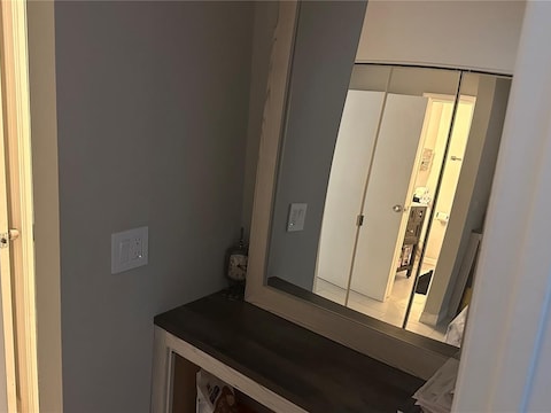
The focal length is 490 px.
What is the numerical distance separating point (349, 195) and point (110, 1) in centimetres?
78

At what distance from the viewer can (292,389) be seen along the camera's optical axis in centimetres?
115

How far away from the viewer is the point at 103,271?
1.22 metres

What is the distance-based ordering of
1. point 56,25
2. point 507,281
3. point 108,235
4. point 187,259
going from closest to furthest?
point 507,281 < point 56,25 < point 108,235 < point 187,259

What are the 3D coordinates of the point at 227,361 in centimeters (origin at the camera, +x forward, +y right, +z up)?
(125, -12, -40)

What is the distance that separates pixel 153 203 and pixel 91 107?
320mm

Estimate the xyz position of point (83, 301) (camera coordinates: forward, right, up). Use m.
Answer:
(1.20, -0.49, -0.24)

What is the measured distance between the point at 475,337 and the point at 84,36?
3.21 feet

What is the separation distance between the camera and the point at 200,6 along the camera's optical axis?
1299 millimetres

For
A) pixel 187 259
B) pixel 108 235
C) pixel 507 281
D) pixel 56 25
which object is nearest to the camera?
pixel 507 281

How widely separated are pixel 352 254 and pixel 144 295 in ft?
1.97

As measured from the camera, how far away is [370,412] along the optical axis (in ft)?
3.64

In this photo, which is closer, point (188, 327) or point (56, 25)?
point (56, 25)

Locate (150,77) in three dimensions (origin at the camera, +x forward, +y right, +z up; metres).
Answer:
(1.22, -0.32, 0.33)

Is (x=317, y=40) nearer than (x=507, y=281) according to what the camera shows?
No

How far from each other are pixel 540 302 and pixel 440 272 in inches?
30.9

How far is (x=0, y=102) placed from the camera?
5.09ft

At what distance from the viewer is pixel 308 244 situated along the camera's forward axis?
149cm

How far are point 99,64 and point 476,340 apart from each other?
0.97 m

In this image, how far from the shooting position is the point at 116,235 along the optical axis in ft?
4.03

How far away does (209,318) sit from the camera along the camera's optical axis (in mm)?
1436

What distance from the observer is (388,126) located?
1.28m

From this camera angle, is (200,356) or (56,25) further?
(200,356)
